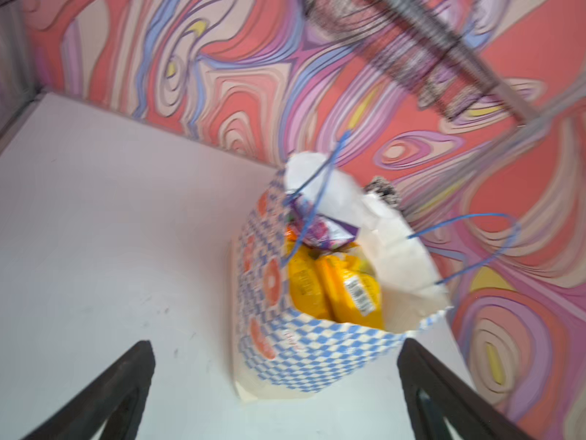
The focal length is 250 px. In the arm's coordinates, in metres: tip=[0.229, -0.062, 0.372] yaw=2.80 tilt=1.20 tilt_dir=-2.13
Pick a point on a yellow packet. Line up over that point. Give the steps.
Yellow packet: pixel (353, 291)
Spot straight below the gripper: (145, 411)
Offset right in the image ≈ 0.193 m
Offset up in the image ≈ 0.110 m
Image right, in the arm's axes = (cos(yaw), sin(yaw)) = (cos(2.80), sin(2.80)) = (-0.942, 0.335)
Image up, in the arm's axes = (-sin(yaw), cos(yaw)) = (-0.335, -0.942)
Move = offset right × image right + offset up × image up = 0.193 × (-0.942, 0.335) + 0.110 × (-0.335, -0.942) = (-0.219, -0.039) m
Goal = tip + move = (0.229, -0.062) + (-0.219, -0.039) = (0.010, -0.101) m
Length of the move = √((-0.219)² + (-0.039)²) = 0.222 m
Lined up to begin with (within 0.02 m)? 0.222 ≥ 0.02, so no
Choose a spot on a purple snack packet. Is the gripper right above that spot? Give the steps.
Purple snack packet: pixel (329, 233)
Spot straight below the gripper: (145, 411)
Offset right in the image ≈ 0.190 m
Offset up in the image ≈ 0.209 m
Image right, in the arm's axes = (cos(yaw), sin(yaw)) = (cos(2.80), sin(2.80)) = (-0.942, 0.335)
Image up, in the arm's axes = (-sin(yaw), cos(yaw)) = (-0.335, -0.942)
Move = offset right × image right + offset up × image up = 0.190 × (-0.942, 0.335) + 0.209 × (-0.335, -0.942) = (-0.249, -0.133) m
Goal = tip + move = (0.229, -0.062) + (-0.249, -0.133) = (-0.020, -0.195) m
Length of the move = √((-0.249)² + (-0.133)²) = 0.282 m
Lined up (within 0.02 m)? 0.282 ≥ 0.02, so no
